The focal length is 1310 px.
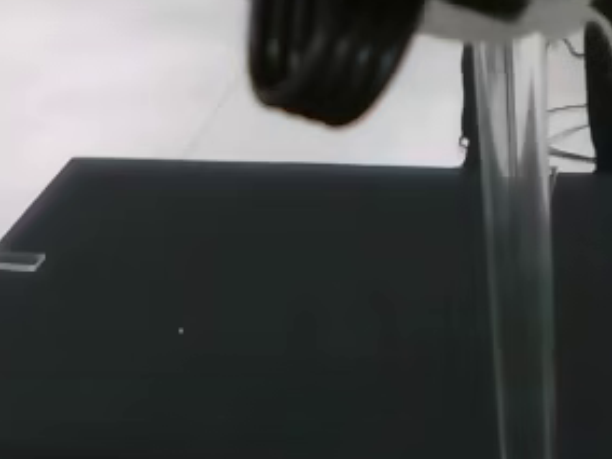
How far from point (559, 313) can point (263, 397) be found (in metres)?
0.175

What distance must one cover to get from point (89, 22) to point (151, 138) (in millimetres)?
696

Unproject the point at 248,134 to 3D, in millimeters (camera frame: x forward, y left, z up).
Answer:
(2611, 113, 187)

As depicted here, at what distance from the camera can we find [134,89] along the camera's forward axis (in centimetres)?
285.4

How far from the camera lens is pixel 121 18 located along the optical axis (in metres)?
3.224

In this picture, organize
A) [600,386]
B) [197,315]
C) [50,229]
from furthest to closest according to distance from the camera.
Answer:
1. [50,229]
2. [197,315]
3. [600,386]

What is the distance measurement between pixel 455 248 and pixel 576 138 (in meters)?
1.788

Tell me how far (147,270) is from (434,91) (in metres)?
1.934

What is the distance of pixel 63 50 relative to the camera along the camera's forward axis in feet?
10.127

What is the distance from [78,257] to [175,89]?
2.015 metres

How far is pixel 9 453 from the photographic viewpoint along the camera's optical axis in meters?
0.677

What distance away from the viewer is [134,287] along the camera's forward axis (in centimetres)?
80.6

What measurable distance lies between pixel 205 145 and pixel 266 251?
178.2cm

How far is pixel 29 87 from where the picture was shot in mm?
2922

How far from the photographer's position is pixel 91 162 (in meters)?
0.962

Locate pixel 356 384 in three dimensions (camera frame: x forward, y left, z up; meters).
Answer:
(0.699, -0.027, -0.083)

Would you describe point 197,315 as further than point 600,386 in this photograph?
Yes

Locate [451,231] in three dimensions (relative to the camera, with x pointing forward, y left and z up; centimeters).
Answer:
(82.6, -9.1, -0.1)

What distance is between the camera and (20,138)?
106.22 inches

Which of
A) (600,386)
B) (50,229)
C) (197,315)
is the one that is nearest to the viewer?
(600,386)

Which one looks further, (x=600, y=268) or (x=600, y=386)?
(x=600, y=268)

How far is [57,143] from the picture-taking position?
266.0 centimetres
